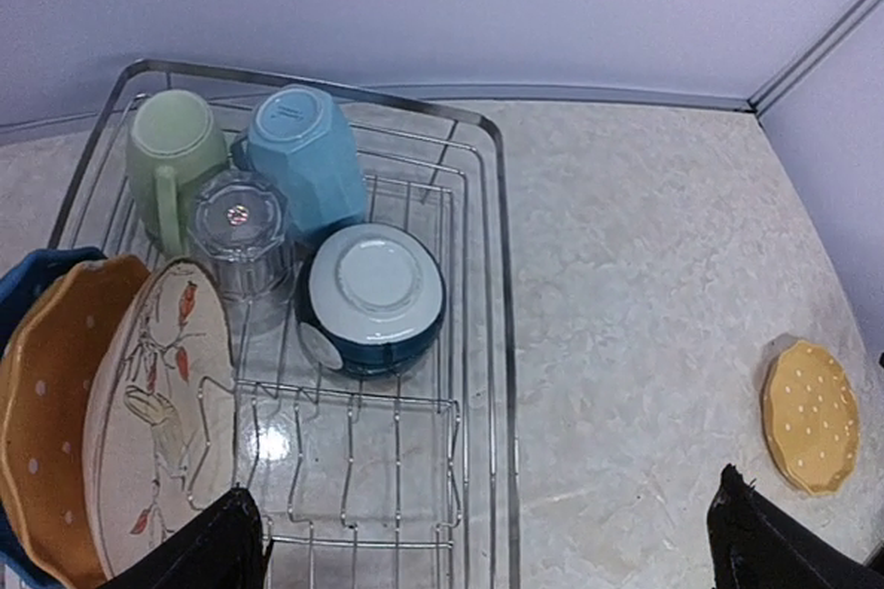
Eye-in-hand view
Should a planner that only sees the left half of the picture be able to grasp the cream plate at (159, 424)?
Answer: yes
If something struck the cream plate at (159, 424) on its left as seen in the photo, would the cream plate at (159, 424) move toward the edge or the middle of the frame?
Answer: the middle
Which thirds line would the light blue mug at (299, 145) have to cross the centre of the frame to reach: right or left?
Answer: right
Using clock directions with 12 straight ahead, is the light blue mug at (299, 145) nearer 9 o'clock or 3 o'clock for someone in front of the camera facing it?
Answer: 3 o'clock
